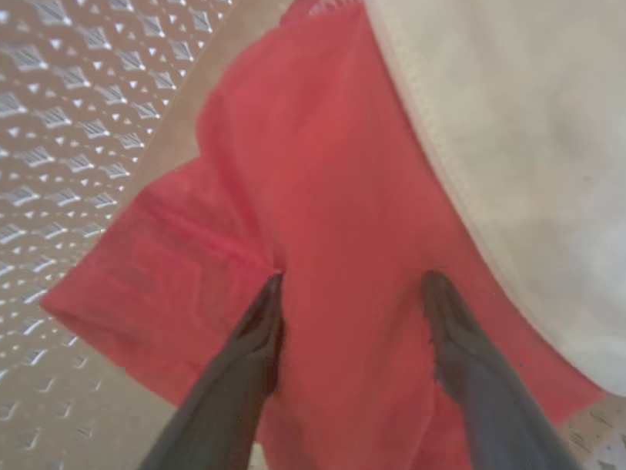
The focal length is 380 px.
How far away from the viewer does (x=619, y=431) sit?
4.81 inches

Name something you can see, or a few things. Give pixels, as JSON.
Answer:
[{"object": "clothing", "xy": [333, 172]}]

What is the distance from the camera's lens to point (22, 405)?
14.7cm

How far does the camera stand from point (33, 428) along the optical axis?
0.149 meters

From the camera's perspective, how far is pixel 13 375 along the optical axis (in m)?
0.143

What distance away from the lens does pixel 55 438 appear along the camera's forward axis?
0.155 meters

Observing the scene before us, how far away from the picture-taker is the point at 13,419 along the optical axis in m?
0.143
